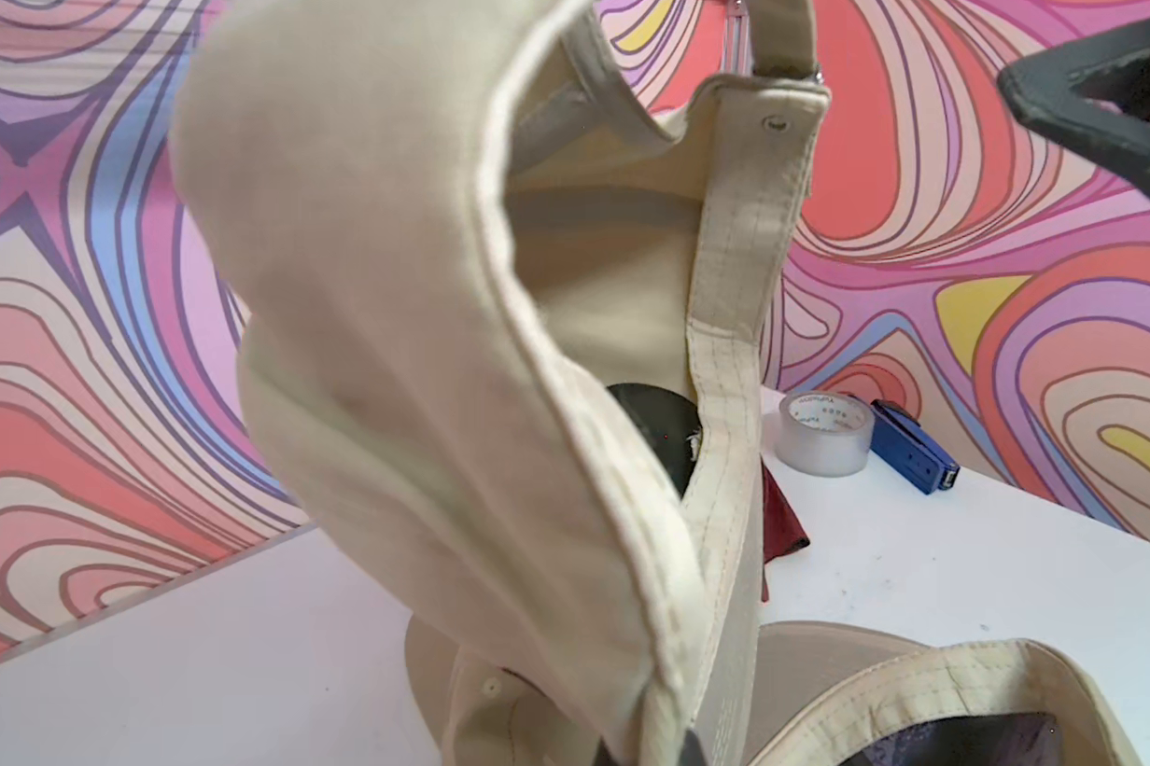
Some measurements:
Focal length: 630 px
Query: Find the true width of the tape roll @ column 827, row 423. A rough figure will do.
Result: I'd put it at 0.09 meters.
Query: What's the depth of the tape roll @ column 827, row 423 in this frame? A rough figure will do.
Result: I'd say 0.66 meters.
